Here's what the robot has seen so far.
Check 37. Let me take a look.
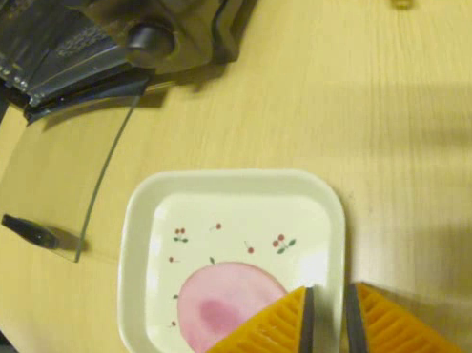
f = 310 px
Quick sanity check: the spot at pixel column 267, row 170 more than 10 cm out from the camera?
yes
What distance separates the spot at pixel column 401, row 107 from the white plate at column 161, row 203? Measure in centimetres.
The actual distance between the spot at pixel column 401, row 107 and the white plate at column 161, row 203 is close to 17.3 cm.
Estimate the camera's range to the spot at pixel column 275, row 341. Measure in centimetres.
The picture puts the spot at pixel column 275, row 341 at a depth of 9.5 cm.
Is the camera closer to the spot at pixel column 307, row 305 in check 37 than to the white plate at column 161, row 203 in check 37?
yes
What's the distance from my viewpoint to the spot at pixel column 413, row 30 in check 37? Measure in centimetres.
The spot at pixel column 413, row 30 in check 37 is at a depth of 16.4 cm.
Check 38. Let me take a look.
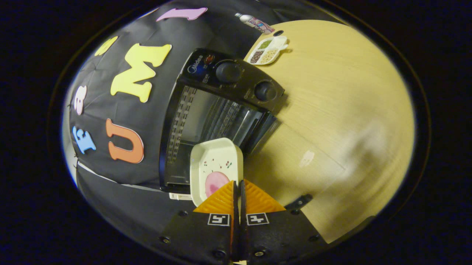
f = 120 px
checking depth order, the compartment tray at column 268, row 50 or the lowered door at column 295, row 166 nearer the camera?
Comparing how far the compartment tray at column 268, row 50 and the lowered door at column 295, row 166 are from the camera, the nearer is the lowered door.
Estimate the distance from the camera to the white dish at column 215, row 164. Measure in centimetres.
Measured from the camera, the white dish at column 215, row 164 is 20.3 cm away.
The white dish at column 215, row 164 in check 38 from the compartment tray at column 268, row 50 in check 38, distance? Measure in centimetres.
A straight line from the white dish at column 215, row 164 in check 38 to the compartment tray at column 268, row 50 in check 38 would be 39.6 cm long.
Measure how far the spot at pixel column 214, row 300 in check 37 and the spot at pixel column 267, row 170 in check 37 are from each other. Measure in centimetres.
The distance separating the spot at pixel column 214, row 300 in check 37 and the spot at pixel column 267, row 170 in check 37 is roughly 9.2 cm.
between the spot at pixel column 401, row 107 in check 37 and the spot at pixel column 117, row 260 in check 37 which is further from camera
For the spot at pixel column 401, row 107 in check 37 versus the spot at pixel column 117, row 260 in check 37, the deeper object is the spot at pixel column 117, row 260 in check 37.
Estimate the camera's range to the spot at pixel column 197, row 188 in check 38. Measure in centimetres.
The z-distance from the camera to the spot at pixel column 197, row 188 in check 38 is 21.3 cm.
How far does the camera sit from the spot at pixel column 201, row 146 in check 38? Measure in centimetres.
The distance between the lens and the spot at pixel column 201, row 146 in check 38 is 22.7 cm.
